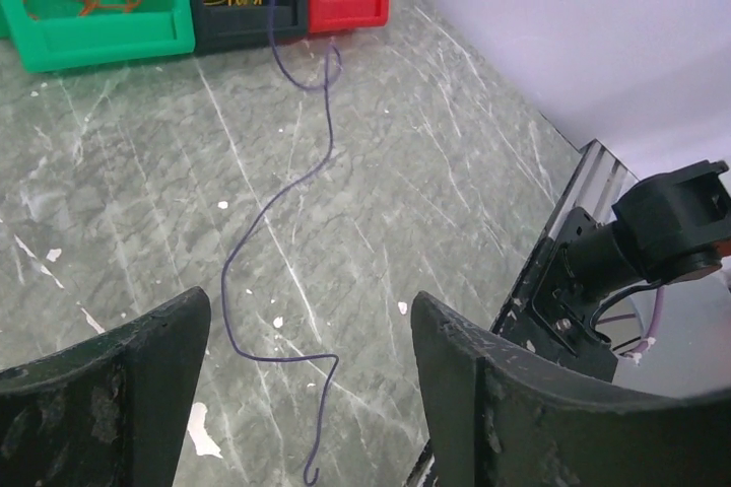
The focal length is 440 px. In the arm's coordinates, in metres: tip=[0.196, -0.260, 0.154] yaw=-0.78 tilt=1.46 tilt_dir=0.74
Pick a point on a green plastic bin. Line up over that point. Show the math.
Green plastic bin: at (63, 41)
Going straight down, the gripper lands at: (213, 390)
Offset right in the image ≈ -0.137 m
Offset up in the image ≈ 0.191 m
Image right, in the arm's axes = (cos(yaw), sin(yaw)) = (cos(-0.78), sin(-0.78)) = (0.711, -0.703)
Image up, in the arm's axes = (-sin(yaw), cos(yaw)) = (0.703, 0.711)
Move = offset right · image right + offset up · image up = -0.137 · (0.711, -0.703) + 0.191 · (0.703, 0.711) = (0.037, 0.232) m
Target = tip + move = (0.196, -0.260) + (0.037, 0.232) = (0.233, -0.028) m
Length of the move = √(0.037² + 0.232²) = 0.235 m
Already lined up (within 0.02 m)? 0.235 ≥ 0.02, so no
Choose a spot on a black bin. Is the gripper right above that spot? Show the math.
Black bin: at (230, 20)
Going straight down, the gripper lands at: (213, 390)
Offset right in the image ≈ -0.040 m, after correcting for the viewing angle (in raw pixels, the point is right of the landing spot)
Offset up in the image ≈ 0.278 m
Image right, in the arm's axes = (cos(yaw), sin(yaw)) = (cos(-0.78), sin(-0.78)) = (0.711, -0.703)
Image up, in the arm's axes = (-sin(yaw), cos(yaw)) = (0.703, 0.711)
Move = offset right · image right + offset up · image up = -0.040 · (0.711, -0.703) + 0.278 · (0.703, 0.711) = (0.167, 0.226) m
Target = tip + move = (0.196, -0.260) + (0.167, 0.226) = (0.363, -0.034) m
Length of the move = √(0.167² + 0.226²) = 0.281 m
Lined up (within 0.02 m)? 0.281 ≥ 0.02, so no
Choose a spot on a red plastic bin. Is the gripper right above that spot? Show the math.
Red plastic bin: at (329, 20)
Going straight down, the gripper lands at: (213, 390)
Offset right in the image ≈ 0.049 m
Offset up in the image ≈ 0.342 m
Image right, in the arm's axes = (cos(yaw), sin(yaw)) = (cos(-0.78), sin(-0.78)) = (0.711, -0.703)
Image up, in the arm's axes = (-sin(yaw), cos(yaw)) = (0.703, 0.711)
Move = offset right · image right + offset up · image up = 0.049 · (0.711, -0.703) + 0.342 · (0.703, 0.711) = (0.275, 0.209) m
Target = tip + move = (0.196, -0.260) + (0.275, 0.209) = (0.471, -0.051) m
Length of the move = √(0.275² + 0.209²) = 0.345 m
Lined up (within 0.02 m)? 0.345 ≥ 0.02, so no
